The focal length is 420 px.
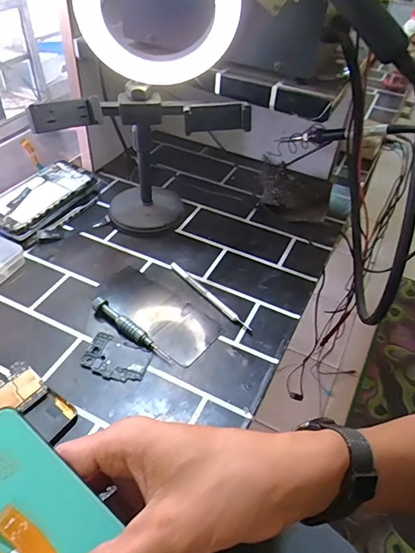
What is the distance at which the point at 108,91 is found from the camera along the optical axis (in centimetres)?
56.4

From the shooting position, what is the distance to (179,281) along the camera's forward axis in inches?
20.22

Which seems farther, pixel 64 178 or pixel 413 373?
pixel 413 373

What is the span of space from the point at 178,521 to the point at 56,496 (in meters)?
0.065

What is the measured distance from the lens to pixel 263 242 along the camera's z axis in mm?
582

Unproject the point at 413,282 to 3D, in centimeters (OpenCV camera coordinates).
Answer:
(83.9, 2.4, 169.7)

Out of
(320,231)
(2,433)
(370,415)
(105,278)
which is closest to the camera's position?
(2,433)

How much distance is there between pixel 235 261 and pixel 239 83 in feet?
0.708

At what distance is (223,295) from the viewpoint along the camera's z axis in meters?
0.502

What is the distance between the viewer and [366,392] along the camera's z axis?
4.360ft

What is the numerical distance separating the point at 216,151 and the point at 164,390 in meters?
0.470

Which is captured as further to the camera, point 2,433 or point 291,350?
point 291,350

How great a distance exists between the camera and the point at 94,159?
671 mm

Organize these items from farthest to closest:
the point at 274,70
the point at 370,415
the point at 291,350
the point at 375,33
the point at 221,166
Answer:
1. the point at 291,350
2. the point at 370,415
3. the point at 221,166
4. the point at 274,70
5. the point at 375,33

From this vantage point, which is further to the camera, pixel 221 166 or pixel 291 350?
pixel 291 350

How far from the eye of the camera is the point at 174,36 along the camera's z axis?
515 mm

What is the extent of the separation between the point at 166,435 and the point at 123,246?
15.12 inches

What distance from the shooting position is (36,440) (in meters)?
0.212

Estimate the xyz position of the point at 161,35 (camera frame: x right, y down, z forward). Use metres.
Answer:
(-0.057, -0.298, 0.515)

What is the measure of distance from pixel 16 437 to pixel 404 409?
4.458ft

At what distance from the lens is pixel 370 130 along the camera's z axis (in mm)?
538

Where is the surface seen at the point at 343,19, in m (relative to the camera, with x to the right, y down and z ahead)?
(0.143, -0.270, 0.437)

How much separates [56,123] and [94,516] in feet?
1.300
